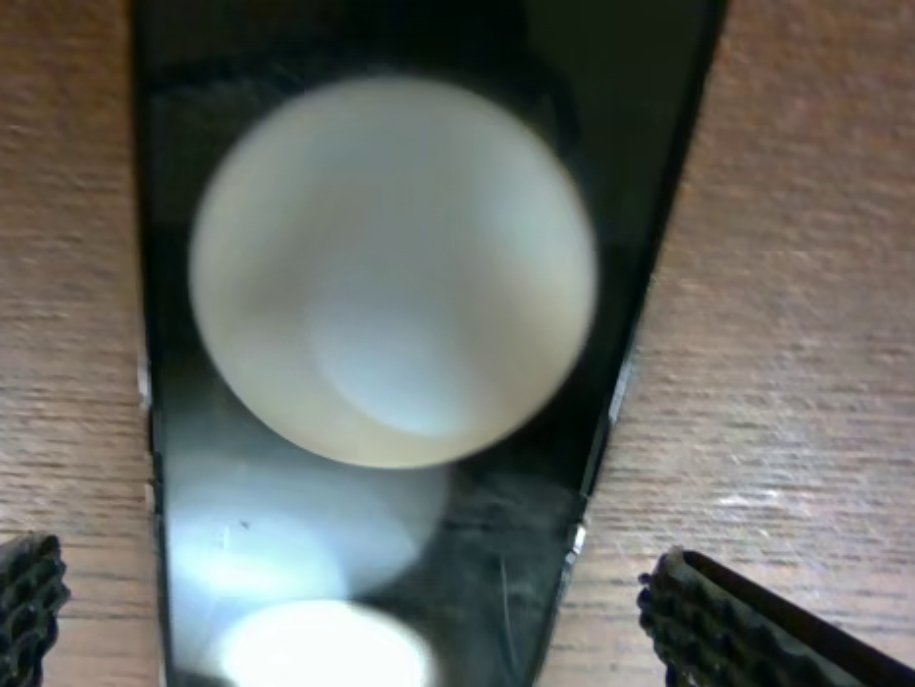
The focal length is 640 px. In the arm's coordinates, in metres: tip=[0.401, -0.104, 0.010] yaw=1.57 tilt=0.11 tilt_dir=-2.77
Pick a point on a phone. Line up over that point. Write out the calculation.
Phone: at (364, 581)
Where the gripper would land: (367, 513)
Gap right in the picture ≈ -0.001 m
Gap up in the picture ≈ -0.015 m
Picture right, in the arm's axes = (cos(yaw), sin(yaw)) = (cos(1.57), sin(1.57)) = (0.001, 1.000)
Picture up, in the arm's axes = (-sin(yaw), cos(yaw)) = (-1.000, 0.001)
Move = gap right × picture right + gap up × picture up = -0.001 × (0.001, 1.000) + (-0.015) × (-1.000, 0.001) = (0.015, -0.001) m
Goal = tip + move = (0.401, -0.104) + (0.015, -0.001) = (0.416, -0.105) m
Length of the move = √(0.015² + (-0.001)²) = 0.015 m
Lined up before the move (within 0.02 m)? 0.015 < 0.02, so yes
